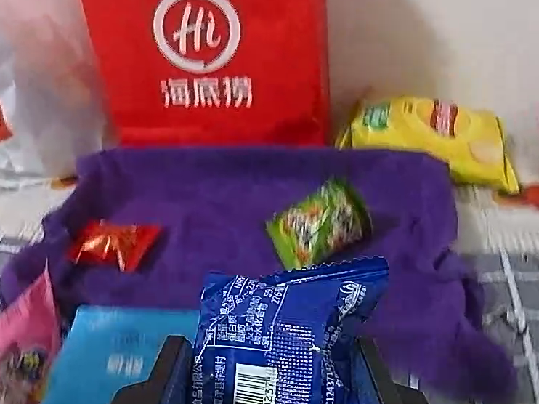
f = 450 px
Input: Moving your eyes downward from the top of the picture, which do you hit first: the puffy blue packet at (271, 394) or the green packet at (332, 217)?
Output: the green packet
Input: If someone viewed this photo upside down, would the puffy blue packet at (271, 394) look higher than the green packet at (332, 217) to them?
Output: yes
